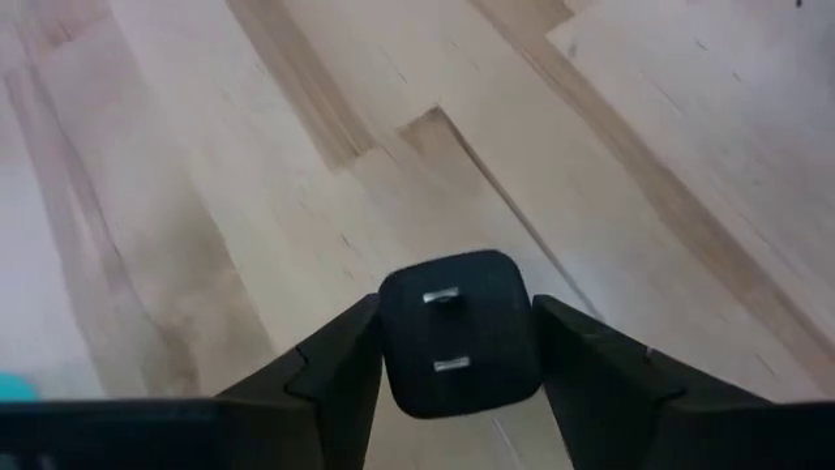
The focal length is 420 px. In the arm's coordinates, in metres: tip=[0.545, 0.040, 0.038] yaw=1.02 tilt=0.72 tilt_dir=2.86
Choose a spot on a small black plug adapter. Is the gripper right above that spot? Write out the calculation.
Small black plug adapter: pixel (455, 332)
Where the gripper would land: (460, 312)
Error right in the image ≈ 0.002 m
Error up in the image ≈ -0.007 m
Image right, in the arm's axes = (cos(yaw), sin(yaw)) = (cos(1.02), sin(1.02)) = (0.523, 0.852)
Image up, in the arm's axes = (-sin(yaw), cos(yaw)) = (-0.852, 0.523)
Move = error right * image right + error up * image up = 0.002 * (0.523, 0.852) + (-0.007) * (-0.852, 0.523) = (0.007, -0.002) m
New position = tip + move = (0.545, 0.040) + (0.007, -0.002) = (0.552, 0.038) m
Length of the move = sqrt(0.007^2 + (-0.002)^2) = 0.007 m
Lined up (within 0.02 m)? 0.007 < 0.02, so yes
